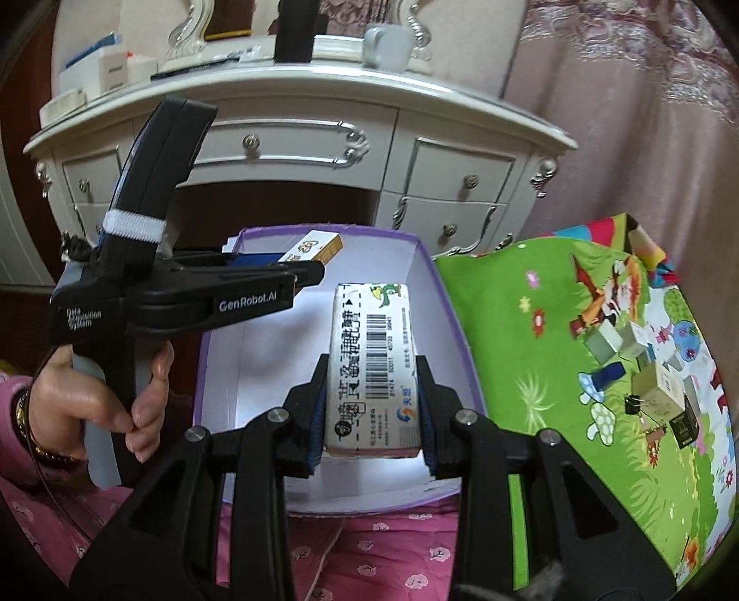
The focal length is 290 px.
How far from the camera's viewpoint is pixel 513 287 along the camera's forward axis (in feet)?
0.944

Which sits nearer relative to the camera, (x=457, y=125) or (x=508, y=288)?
(x=508, y=288)

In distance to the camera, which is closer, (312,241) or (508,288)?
(312,241)

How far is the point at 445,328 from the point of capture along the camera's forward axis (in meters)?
0.290

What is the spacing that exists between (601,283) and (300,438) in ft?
1.487

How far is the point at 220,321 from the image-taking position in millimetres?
105

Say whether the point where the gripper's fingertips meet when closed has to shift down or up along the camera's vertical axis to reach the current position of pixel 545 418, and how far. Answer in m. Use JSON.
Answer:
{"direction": "down", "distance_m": 0.090}

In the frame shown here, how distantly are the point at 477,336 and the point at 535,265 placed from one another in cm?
12.5

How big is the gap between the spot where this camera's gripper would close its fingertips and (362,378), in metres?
0.032

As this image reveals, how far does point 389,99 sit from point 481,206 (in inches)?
11.05

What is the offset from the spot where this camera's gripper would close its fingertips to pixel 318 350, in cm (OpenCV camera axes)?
(-7.2, 4.2, 22.6)

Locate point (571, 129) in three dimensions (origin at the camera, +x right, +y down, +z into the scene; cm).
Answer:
(48.5, -38.9, 48.8)

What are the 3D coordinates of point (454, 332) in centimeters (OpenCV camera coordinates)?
(8.0, 4.3, 27.4)

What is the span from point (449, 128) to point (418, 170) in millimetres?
88

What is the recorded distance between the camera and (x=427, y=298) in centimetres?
34.8

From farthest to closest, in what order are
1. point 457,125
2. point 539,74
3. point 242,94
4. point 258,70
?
point 539,74
point 457,125
point 242,94
point 258,70

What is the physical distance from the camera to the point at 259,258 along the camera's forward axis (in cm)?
20.3

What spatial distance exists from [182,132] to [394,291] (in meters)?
0.114

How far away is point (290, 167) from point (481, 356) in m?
0.398

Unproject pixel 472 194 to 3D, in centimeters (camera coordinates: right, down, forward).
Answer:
(18.3, -17.5, 48.7)

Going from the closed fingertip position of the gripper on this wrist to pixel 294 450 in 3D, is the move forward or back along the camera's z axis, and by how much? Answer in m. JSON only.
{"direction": "back", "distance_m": 0.063}

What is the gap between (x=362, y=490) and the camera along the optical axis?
246 mm

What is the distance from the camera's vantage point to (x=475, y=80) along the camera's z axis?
0.674m

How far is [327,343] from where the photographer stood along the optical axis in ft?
1.203

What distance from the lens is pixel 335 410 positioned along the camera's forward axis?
3.62 inches

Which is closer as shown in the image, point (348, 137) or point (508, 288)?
point (508, 288)

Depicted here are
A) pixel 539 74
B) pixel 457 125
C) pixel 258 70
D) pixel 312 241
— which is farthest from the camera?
pixel 539 74
